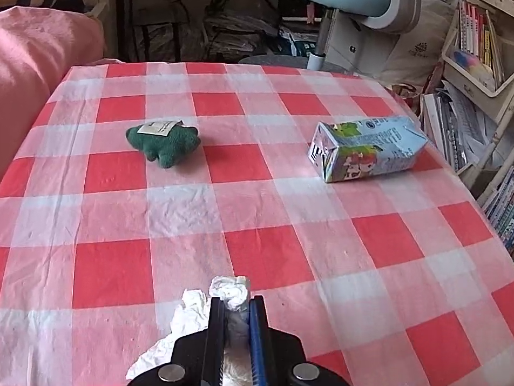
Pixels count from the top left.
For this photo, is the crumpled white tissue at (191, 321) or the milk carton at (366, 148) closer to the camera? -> The crumpled white tissue
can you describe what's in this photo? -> a gripper is reaching over a table with a red and white checked cloth, with crumpled white tissue at its fingers. a small green plush toy and a printed drink carton lie further back on the table. behind it there's a cluttered room, with books and papers on shelves to the right.
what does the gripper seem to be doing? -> picking up or moving a crumpled tissue
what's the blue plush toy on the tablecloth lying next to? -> the plush toy is actually green, and it's lying by itself on the left side of the cloth.
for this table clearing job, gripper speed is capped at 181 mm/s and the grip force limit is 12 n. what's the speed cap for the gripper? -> 181 mm/s
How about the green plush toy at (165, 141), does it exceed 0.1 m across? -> No
